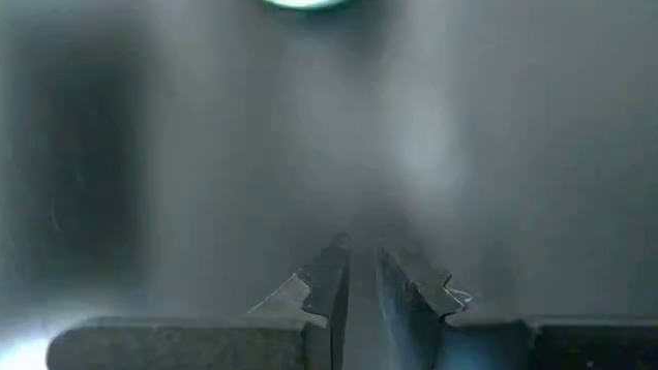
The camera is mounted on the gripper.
### Please tell me the depth of the spot at pixel (115,174) as seen from the camera. A rough figure will do.
20 cm

### please estimate depth for the spot at pixel (489,125)
A rough figure will do.
16 cm

### Is the spot at pixel (478,293) nearer the camera than the spot at pixel (196,325) is?
No

### the depth at the spot at pixel (321,189)? A rough figure will do.
18 cm

### Let me know the depth of the spot at pixel (279,270). A rough figure will do.
18 cm

